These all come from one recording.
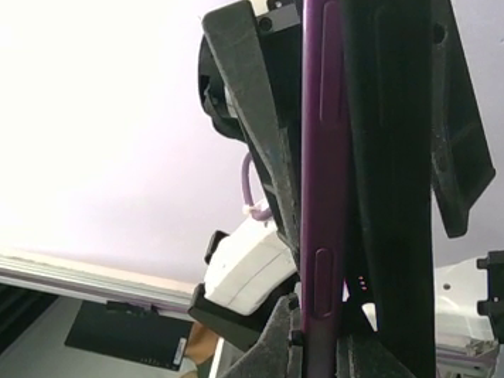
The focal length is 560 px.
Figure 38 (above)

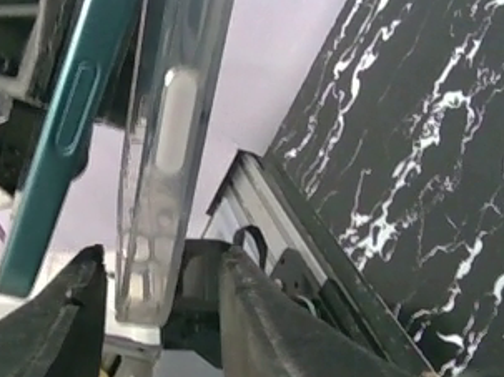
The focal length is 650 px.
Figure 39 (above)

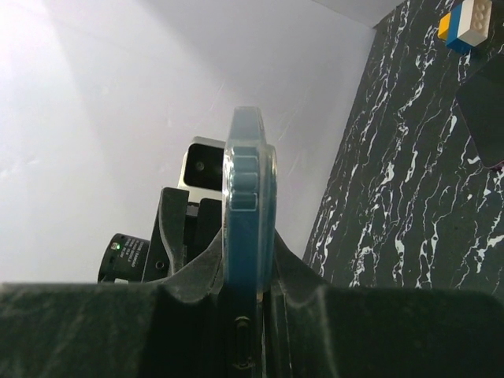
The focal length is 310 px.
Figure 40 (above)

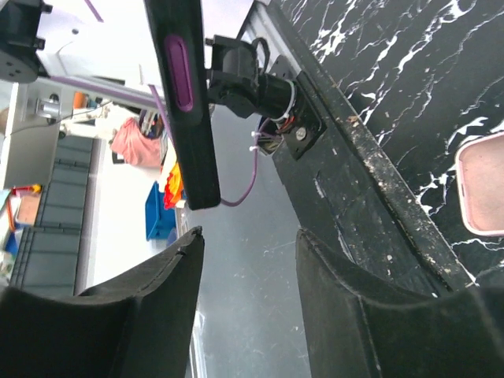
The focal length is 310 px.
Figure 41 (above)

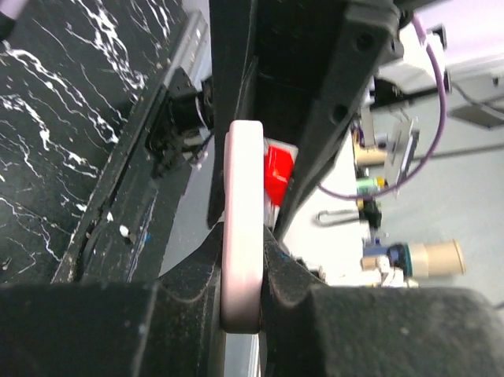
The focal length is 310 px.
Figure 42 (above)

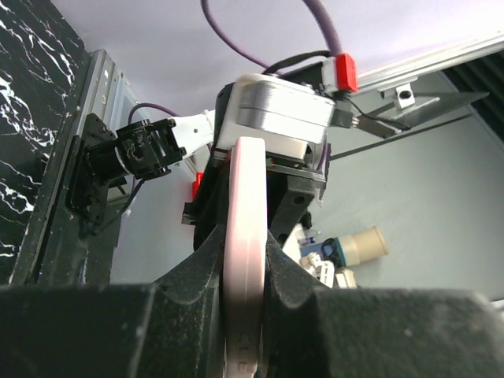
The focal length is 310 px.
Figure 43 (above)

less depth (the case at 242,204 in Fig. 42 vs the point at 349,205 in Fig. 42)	the case at 242,204 in Fig. 42
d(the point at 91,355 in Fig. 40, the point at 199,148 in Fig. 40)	24.7 cm
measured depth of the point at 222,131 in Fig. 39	79.6 cm
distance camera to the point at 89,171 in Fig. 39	77.4 cm
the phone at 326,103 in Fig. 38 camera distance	9.3 cm
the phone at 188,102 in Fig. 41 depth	8.5 cm
